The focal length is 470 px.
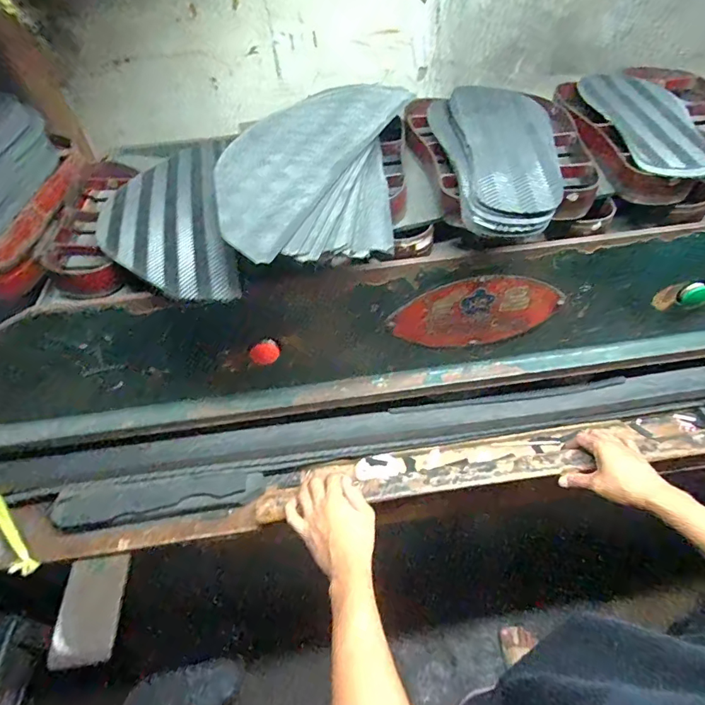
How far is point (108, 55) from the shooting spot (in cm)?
137.3

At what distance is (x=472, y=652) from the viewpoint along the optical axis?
51.19 inches

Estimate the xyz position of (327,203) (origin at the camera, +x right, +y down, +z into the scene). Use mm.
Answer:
(-25, -154, 478)

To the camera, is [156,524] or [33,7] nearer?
[156,524]

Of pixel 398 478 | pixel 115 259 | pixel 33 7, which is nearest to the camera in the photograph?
pixel 115 259

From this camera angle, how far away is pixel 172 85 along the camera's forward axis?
1.472 meters

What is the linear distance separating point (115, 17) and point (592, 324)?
58.72 inches

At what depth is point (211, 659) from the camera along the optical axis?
1.327m

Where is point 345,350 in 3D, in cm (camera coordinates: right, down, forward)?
(-0.8, -0.3, 66.4)

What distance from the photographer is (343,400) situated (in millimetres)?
692

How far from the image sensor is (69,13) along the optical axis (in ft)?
4.129

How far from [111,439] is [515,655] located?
120.8 centimetres

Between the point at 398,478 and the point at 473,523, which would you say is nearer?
the point at 398,478

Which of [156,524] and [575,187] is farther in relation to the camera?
[156,524]

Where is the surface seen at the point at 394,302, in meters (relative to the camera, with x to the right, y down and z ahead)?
(0.055, -0.065, 0.594)

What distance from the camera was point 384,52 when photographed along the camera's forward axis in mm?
1492

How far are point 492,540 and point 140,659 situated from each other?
3.329 feet

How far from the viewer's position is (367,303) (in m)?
0.596

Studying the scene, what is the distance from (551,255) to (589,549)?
43.96 inches

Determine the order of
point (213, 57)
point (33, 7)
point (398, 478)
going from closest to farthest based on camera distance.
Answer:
point (398, 478) < point (33, 7) < point (213, 57)

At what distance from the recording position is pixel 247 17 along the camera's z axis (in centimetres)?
135.4

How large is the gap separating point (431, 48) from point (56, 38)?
1.095 metres

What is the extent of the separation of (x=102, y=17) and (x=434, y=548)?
177.9 cm
